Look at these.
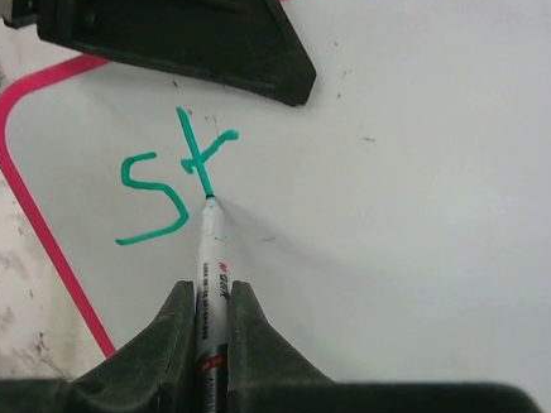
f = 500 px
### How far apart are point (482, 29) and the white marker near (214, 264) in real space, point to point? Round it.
My estimate is 5 in.

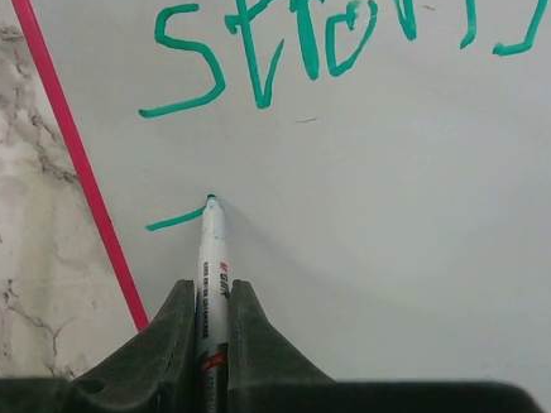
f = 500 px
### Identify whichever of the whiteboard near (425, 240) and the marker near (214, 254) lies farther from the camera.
The farther one is the whiteboard.

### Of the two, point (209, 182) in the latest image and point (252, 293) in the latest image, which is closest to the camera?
Point (252, 293) in the latest image is nearer the lens.

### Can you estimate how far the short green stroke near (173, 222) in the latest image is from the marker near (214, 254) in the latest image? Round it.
~2 in

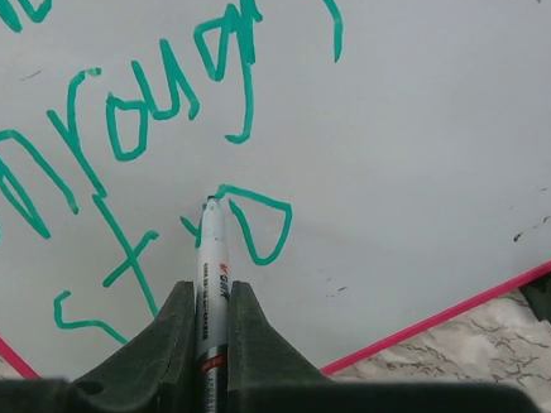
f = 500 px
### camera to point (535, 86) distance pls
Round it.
That's 8 in.

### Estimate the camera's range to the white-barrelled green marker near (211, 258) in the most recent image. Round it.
I'd say 6 in.

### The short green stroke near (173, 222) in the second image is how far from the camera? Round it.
Somewhere near 8 in.

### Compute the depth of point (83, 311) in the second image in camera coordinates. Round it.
Around 12 in.

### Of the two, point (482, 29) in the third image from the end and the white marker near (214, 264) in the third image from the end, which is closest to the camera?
It's the white marker near (214, 264) in the third image from the end.

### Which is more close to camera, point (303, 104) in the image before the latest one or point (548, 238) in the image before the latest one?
point (303, 104) in the image before the latest one

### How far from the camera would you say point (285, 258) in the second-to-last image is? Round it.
That's 8 in.

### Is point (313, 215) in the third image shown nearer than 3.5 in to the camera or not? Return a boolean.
False

